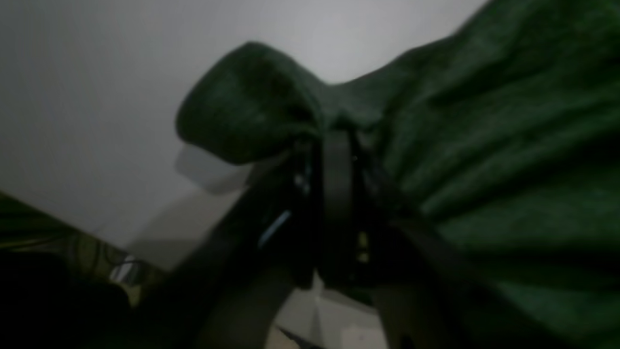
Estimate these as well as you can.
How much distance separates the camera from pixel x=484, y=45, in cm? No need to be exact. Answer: Pixel x=484, y=45 sits about 14 centimetres away.
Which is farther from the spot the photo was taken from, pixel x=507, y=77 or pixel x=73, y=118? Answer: Probably pixel x=73, y=118.
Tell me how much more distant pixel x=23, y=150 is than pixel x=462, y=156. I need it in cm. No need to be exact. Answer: It's 5 centimetres farther away.
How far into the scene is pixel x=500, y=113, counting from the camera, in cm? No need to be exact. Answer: 14 centimetres or so.
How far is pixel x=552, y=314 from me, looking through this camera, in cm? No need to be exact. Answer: 13 centimetres from the camera.
